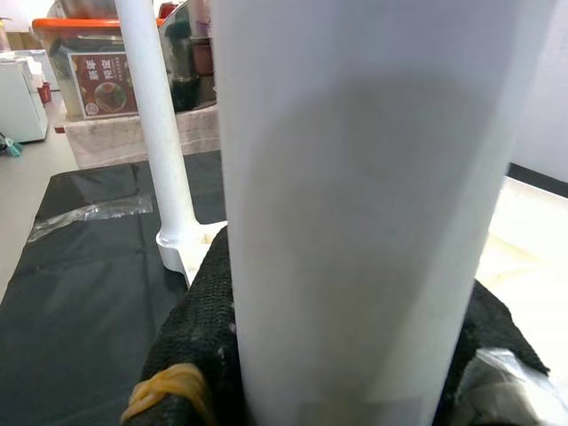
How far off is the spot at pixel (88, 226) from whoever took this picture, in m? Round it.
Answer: I'd estimate 0.52 m.
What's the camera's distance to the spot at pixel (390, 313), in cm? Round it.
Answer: It's about 6 cm away.
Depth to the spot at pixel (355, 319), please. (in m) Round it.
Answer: Somewhere near 0.06 m.
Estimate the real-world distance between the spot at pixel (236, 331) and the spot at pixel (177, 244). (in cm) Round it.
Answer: 36 cm or so.
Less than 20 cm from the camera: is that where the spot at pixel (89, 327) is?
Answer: no
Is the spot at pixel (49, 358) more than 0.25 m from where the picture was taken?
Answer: yes
